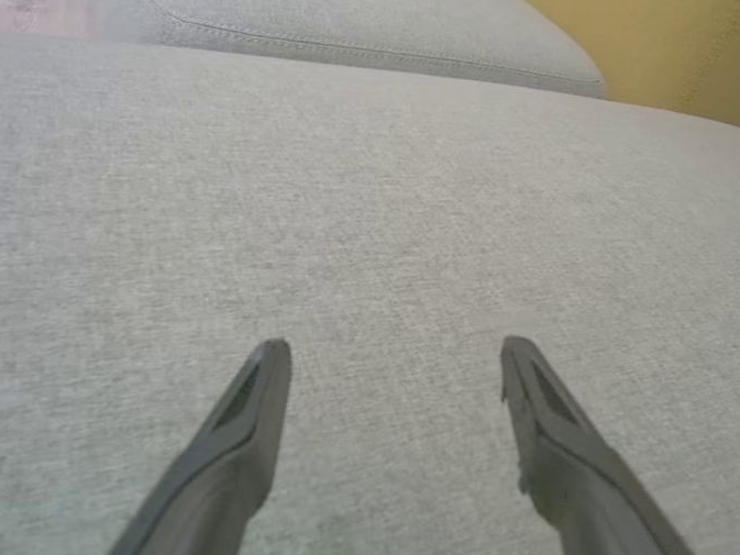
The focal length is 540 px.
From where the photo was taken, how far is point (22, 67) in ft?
0.775

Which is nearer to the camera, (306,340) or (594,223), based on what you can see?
(306,340)

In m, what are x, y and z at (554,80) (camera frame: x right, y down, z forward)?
(0.212, -0.225, 0.618)

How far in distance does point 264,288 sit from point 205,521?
9.8cm

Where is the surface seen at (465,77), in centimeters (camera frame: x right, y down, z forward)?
(10.0, -20.8, 56.8)

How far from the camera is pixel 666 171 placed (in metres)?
0.319

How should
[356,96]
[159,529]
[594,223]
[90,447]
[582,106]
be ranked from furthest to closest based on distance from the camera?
[582,106], [356,96], [594,223], [90,447], [159,529]

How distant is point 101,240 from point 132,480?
3.07 inches

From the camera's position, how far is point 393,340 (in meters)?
0.158

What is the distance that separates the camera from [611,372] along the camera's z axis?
17.2cm

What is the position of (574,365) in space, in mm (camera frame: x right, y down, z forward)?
(66, 29, 170)

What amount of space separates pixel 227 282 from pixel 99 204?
0.168 feet

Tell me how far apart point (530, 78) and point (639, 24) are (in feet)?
0.651

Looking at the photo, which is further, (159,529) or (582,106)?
(582,106)

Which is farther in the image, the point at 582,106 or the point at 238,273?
the point at 582,106

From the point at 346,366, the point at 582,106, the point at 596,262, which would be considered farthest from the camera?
the point at 582,106

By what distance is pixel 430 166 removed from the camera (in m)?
0.243

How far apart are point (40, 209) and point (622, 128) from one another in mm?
358

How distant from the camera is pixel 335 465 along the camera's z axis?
0.126m

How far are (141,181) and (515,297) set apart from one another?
5.28 inches

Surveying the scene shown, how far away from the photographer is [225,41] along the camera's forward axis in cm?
46.4

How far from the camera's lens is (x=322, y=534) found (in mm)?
114

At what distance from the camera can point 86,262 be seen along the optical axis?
0.503ft
